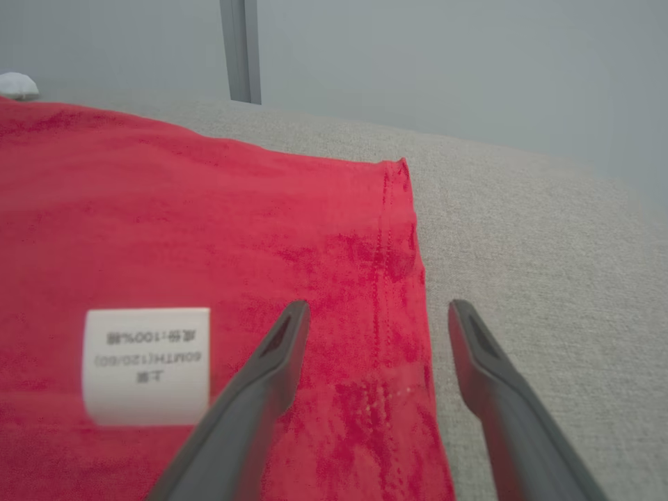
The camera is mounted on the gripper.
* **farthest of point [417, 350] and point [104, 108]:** Point [104, 108]
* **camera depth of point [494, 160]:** 11.3 inches
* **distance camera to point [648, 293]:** 6.5 inches
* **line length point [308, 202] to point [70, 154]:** 4.7 inches
